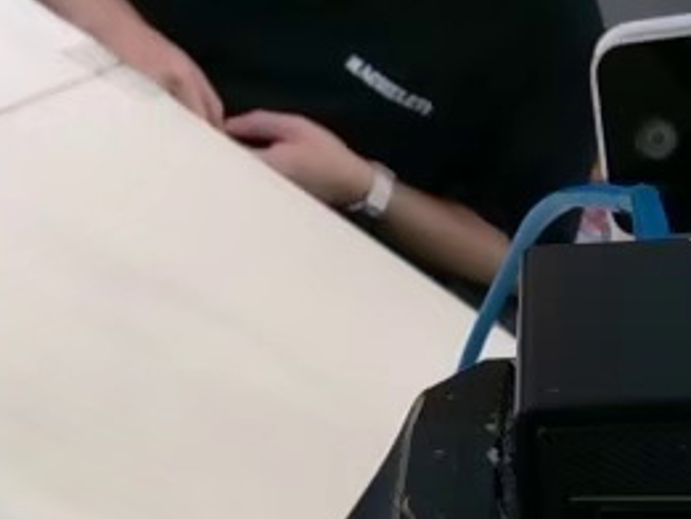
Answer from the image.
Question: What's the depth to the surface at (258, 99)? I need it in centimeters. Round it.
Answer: Around 91 cm.

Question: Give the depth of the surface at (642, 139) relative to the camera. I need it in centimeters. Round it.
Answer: 20 cm from the camera.

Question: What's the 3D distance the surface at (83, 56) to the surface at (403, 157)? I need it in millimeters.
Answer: 310 mm or so.

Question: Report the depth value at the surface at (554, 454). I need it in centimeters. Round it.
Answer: Roughly 7 cm from the viewpoint.

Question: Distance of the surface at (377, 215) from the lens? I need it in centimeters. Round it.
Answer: I'd estimate 92 cm.

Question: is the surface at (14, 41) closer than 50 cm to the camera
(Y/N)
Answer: N

